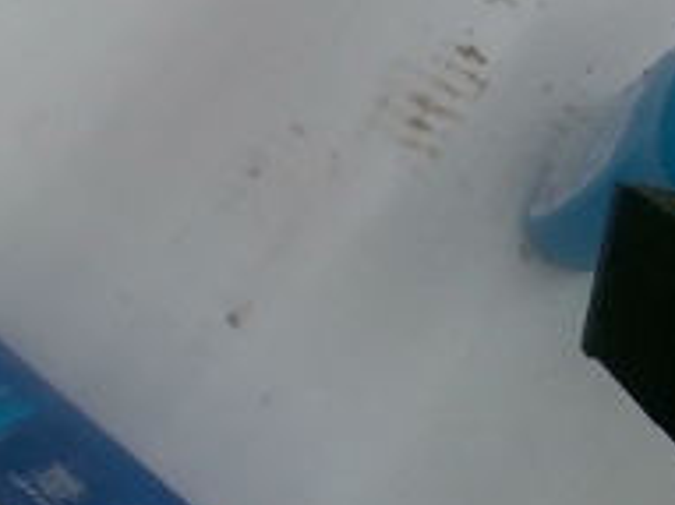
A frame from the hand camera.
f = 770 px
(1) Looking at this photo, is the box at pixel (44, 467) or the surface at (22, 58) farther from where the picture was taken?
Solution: the surface at (22, 58)
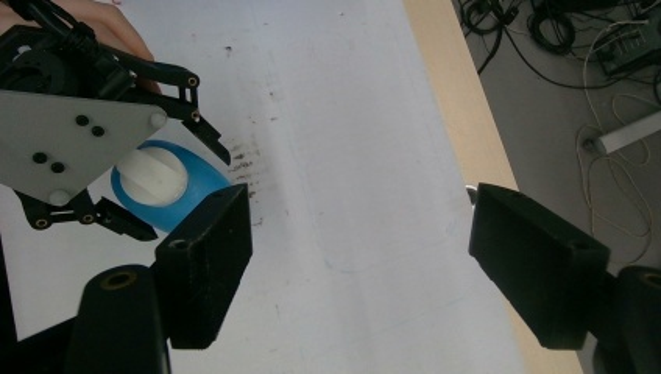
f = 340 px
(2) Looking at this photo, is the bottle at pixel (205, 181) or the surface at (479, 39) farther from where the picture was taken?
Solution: the surface at (479, 39)
